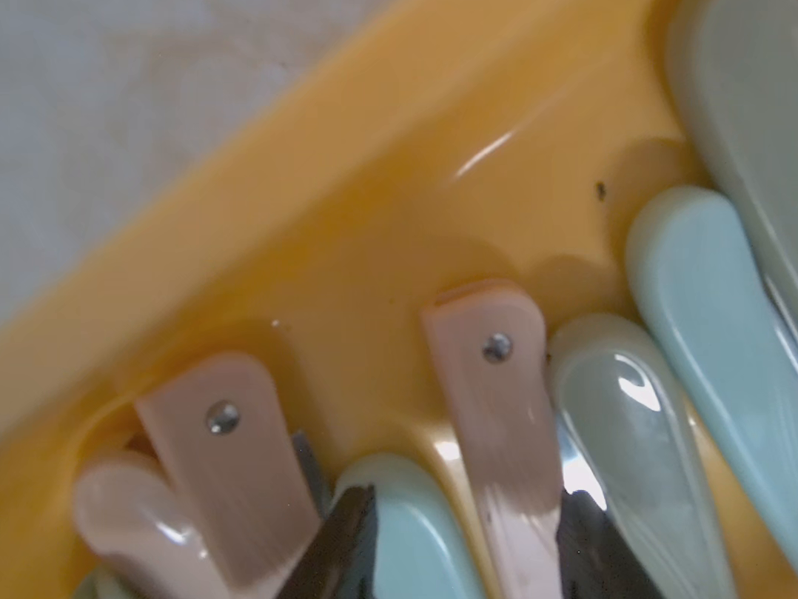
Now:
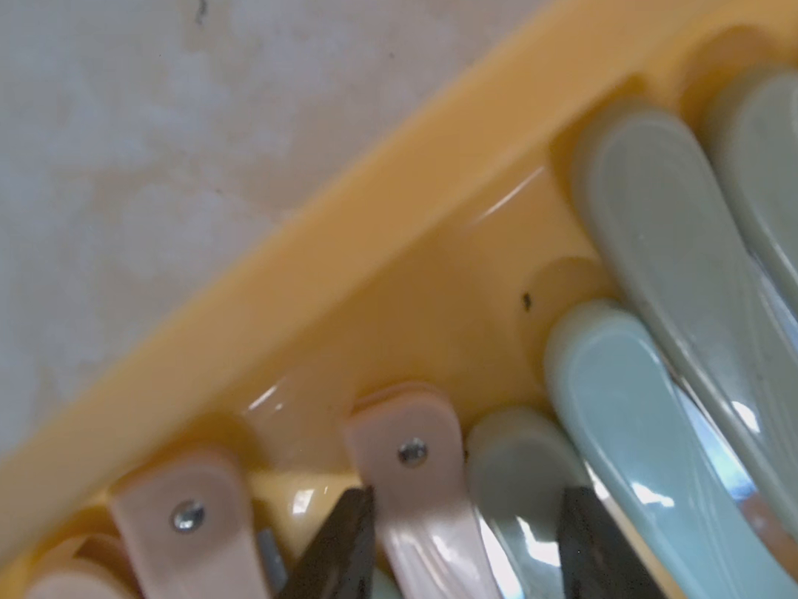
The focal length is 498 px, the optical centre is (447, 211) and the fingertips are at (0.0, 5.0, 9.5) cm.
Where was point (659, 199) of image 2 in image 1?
[753, 69]
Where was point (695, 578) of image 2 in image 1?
[762, 475]
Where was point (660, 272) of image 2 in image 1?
[753, 149]
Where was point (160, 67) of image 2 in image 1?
out of view
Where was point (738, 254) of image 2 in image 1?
out of view
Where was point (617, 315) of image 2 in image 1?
[706, 198]
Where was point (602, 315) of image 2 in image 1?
[689, 200]
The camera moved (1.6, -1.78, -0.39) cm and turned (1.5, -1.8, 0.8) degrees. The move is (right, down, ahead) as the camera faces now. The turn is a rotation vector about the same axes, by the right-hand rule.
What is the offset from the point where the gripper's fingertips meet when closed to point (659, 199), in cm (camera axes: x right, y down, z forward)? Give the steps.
In image 1: (753, 69)
Lens distortion: small
Without the rotation = (753, 69) rotated by (-1.5, 1.8, -0.8) degrees = (771, 76)
Parallax in y = 76 − 199 = -123 px
Pixels from centre = 76 − 211 = -135 px
Depth = (focal length × move down − pixels from centre × move ahead) / parallax = (498 × (-1.78) − (-135) × (-0.39)) / (-123) = (-886.44 − 52.65) / (-123) = -939.09 / (-123) = 7.6 cm
Right of the camera = (x − centre x) × depth / focal length = (659 − 447) × 7.6 / 498 = 3.2 cm
Down from the camera = (y − centre y) × depth / focal length = (199 − 211) × 7.6 / 498 = -0.2 cm
Offset = (right, down, depth) − fingertips = (3.2, -0.2, 7.6) − (0.0, 5.0, 9.5) = (3.2, -5.2, -1.9) cm
Between the fingers? no
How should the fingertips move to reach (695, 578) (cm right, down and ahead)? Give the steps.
In image 1: (762, 475)
Lens distortion: small
Without the rotation = (762, 475) rotated by (-1.5, 1.8, -0.8) degrees = (793, 493)
Parallax in x = 793 − 695 = 98 px
Pixels from centre = 793 − 447 = 346 px
Depth = (focal length × move right − pixels from centre × move ahead) / parallax = (498 × 1.6 − 346 × (-0.39)) / 98 = (796.8 − (-134.94)) / 98 = 931.74 / 98 = 9.5 cm
Right of the camera ≈ 4.7 cm
Down from the camera ≈ 6.6 cm
Offset = (right, down, depth) − fingertips = (4.7, 6.6, 9.5) − (0.0, 5.0, 9.5) = (4.7, 1.6, 0.0) cm
Between the fingers? maybe
